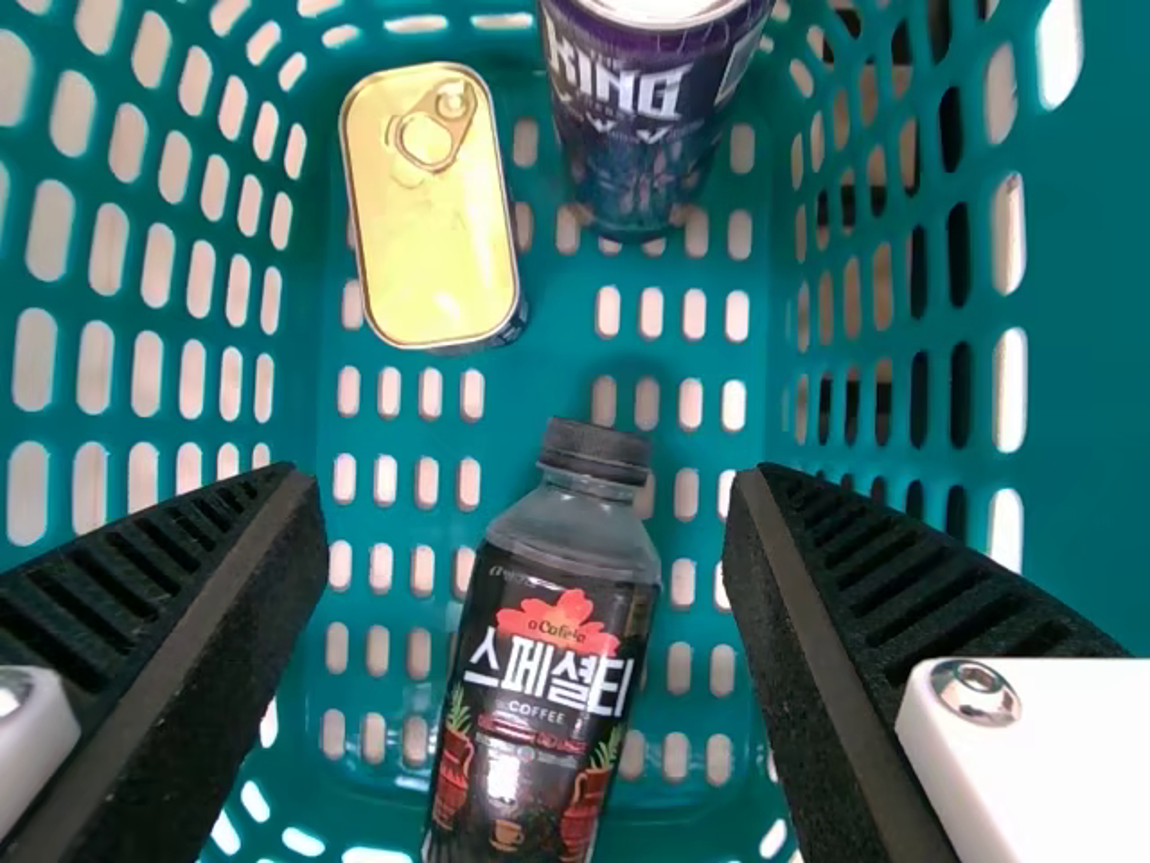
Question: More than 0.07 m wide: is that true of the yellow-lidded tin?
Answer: no

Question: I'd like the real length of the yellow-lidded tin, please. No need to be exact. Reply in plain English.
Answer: The estimate for the length of the yellow-lidded tin is 0.10 m.

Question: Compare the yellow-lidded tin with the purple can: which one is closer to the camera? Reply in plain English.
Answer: Weighing the yellow-lidded tin against the purple can for camera distance, the nearer is the purple can.

